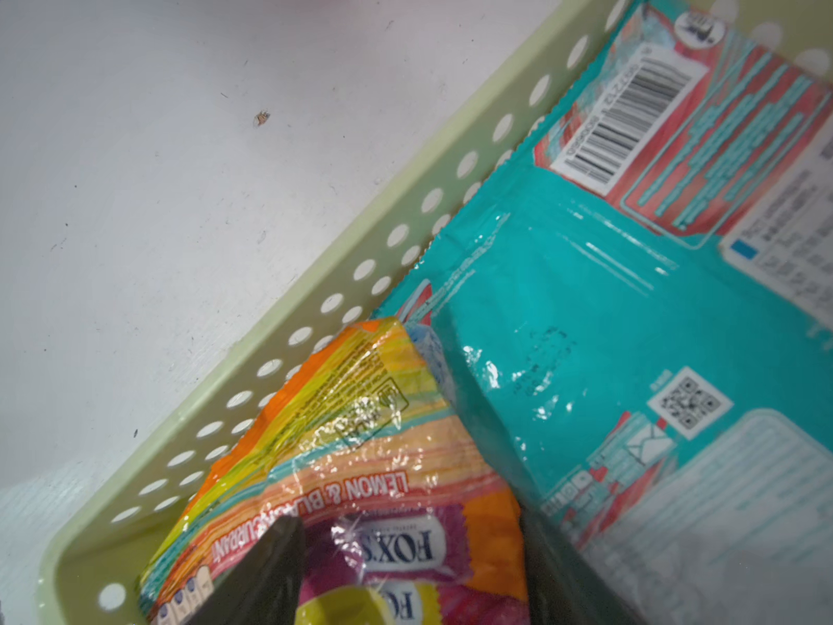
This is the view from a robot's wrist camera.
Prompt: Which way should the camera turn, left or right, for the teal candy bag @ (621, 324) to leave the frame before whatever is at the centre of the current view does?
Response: Left

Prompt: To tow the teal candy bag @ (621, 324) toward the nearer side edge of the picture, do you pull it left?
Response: No

